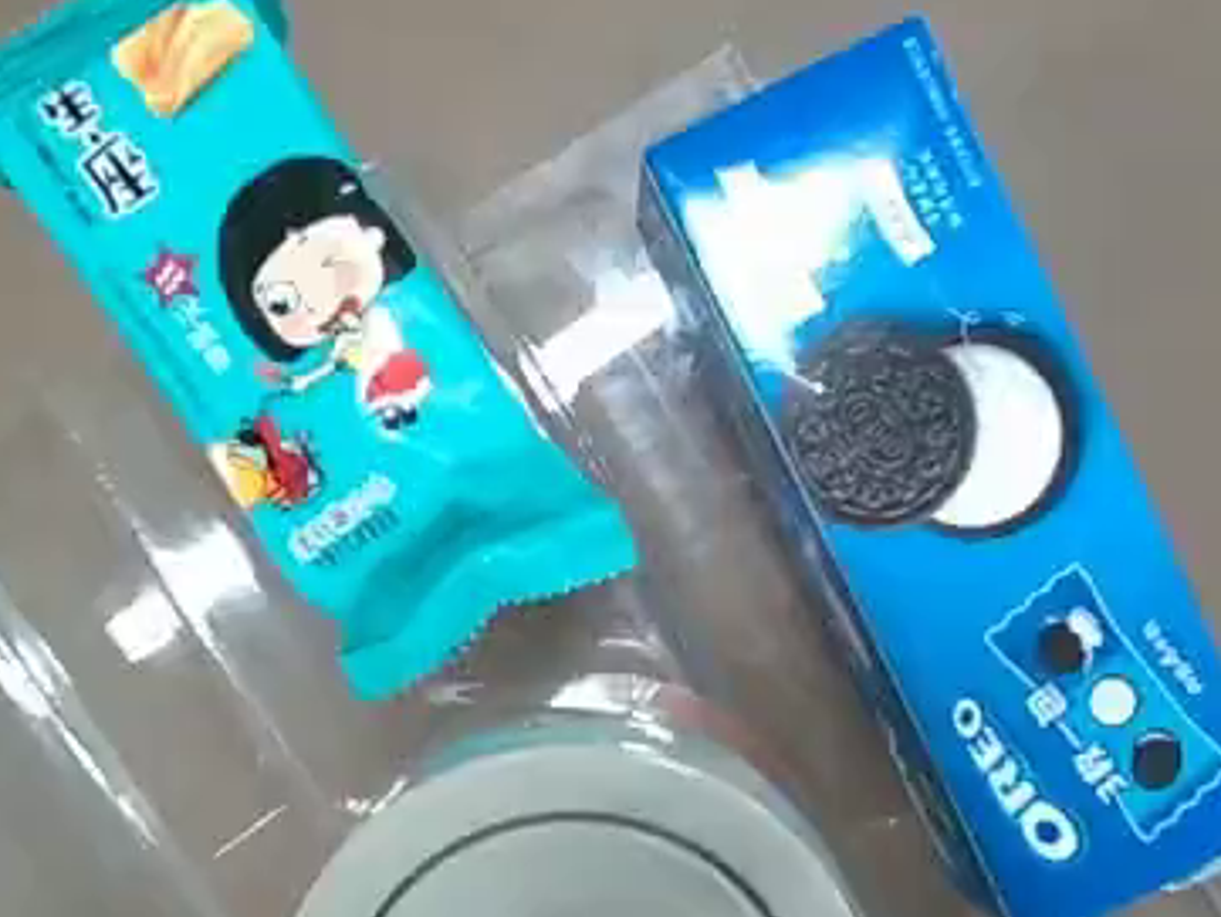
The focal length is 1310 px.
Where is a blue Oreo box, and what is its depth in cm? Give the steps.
Location: (897, 367)
Opposite edges: (765, 91), (1147, 891)
Apparent size = sqrt((1147 - 765)**2 + (891 - 91)**2) = 887 px
Actual size ~ 17.3 cm
Depth = focal length * actual size / apparent size = 1310 * 17.3 / 887 = 25.6 cm
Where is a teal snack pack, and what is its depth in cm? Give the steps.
Location: (153, 120)
Opposite edges: (169, 403), (408, 244)
Apparent size = sqrt((408 - 169)**2 + (403 - 244)**2) = 287 px
Actual size ~ 4.5 cm
Depth = focal length * actual size / apparent size = 1310 * 4.5 / 287 = 20.5 cm
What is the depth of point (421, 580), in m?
0.218
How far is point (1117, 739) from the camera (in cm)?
25.8
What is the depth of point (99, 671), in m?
0.332
